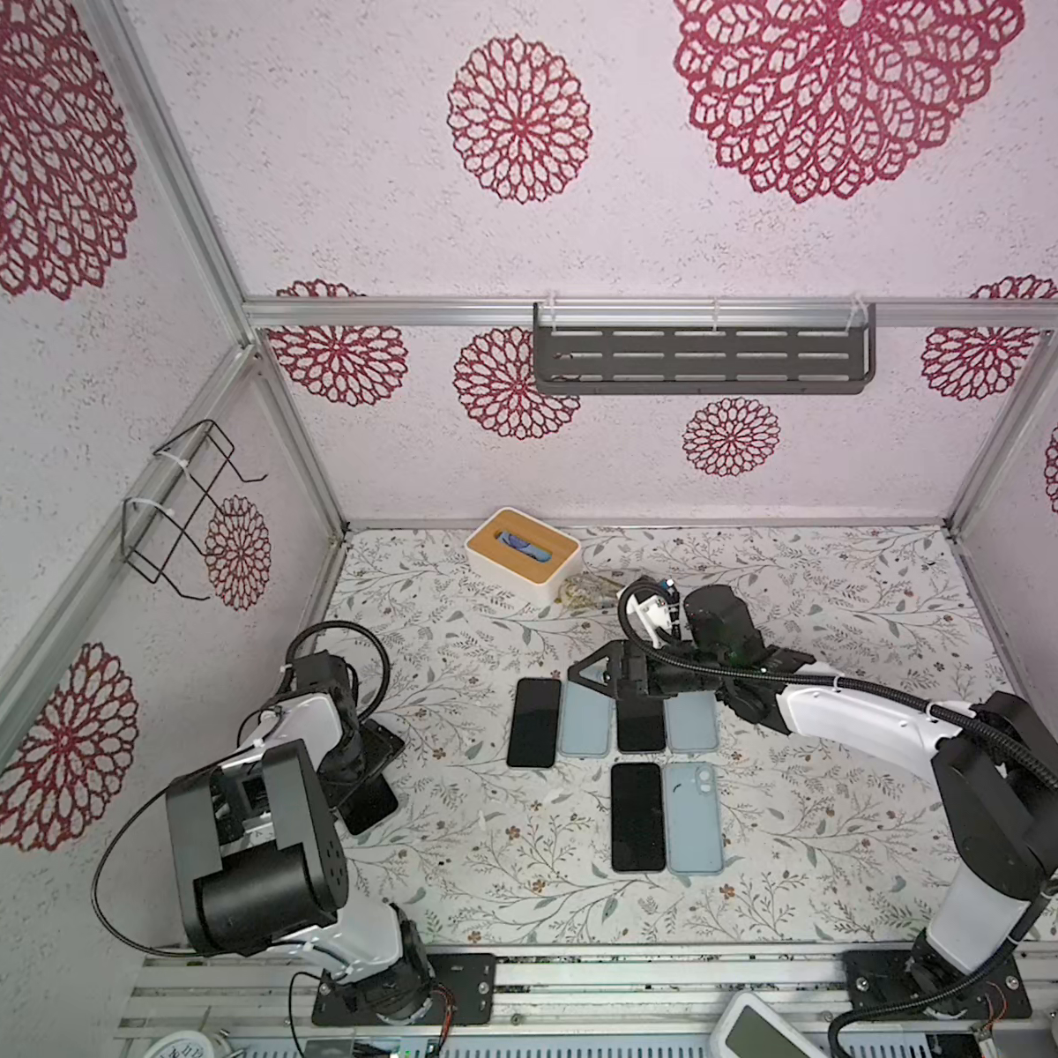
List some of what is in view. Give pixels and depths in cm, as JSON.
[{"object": "black phone with screen", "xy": [639, 838], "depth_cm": 86.3}, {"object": "black phone", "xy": [535, 728], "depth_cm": 96.3}, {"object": "white tissue box wooden lid", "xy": [512, 552], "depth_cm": 112.1}, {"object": "black wire rack", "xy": [152, 532], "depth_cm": 73.9}]
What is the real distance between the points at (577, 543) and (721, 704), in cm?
36.4
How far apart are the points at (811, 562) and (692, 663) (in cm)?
53.2
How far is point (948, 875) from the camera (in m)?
0.845
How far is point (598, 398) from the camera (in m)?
1.069
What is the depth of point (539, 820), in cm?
88.8
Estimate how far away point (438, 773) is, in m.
0.929
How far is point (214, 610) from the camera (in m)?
0.920
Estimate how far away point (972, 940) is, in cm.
60.7
